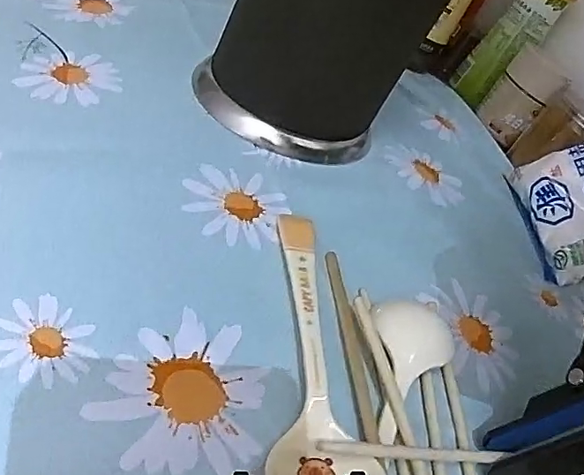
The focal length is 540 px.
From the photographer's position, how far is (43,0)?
13.48 inches

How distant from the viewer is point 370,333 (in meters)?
0.222

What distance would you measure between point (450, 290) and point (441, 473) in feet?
0.365

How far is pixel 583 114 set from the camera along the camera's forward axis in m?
0.384

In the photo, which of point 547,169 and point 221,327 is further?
point 547,169

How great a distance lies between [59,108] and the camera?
26.2cm

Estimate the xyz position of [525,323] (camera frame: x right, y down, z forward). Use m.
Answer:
(0.135, 0.046, 0.293)

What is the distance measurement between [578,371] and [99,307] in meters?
0.187

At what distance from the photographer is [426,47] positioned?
48.7 centimetres

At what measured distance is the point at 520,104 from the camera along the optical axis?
1.409ft

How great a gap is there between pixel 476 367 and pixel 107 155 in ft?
0.672

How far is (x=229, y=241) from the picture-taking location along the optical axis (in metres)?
0.240

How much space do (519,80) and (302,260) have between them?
0.304 m

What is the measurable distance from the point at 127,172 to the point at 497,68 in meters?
0.359

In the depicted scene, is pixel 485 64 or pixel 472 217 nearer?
pixel 472 217

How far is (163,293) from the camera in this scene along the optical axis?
0.206m

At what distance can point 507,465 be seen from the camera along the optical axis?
0.190 metres

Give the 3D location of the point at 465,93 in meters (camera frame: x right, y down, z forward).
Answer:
(0.160, -0.142, 0.487)

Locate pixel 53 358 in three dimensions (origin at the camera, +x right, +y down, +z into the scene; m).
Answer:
(-0.081, 0.038, 0.168)

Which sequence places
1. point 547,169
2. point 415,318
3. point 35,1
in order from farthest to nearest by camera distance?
point 547,169, point 35,1, point 415,318

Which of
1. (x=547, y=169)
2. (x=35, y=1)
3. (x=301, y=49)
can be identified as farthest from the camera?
(x=547, y=169)

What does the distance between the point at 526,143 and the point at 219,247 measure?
30.9cm
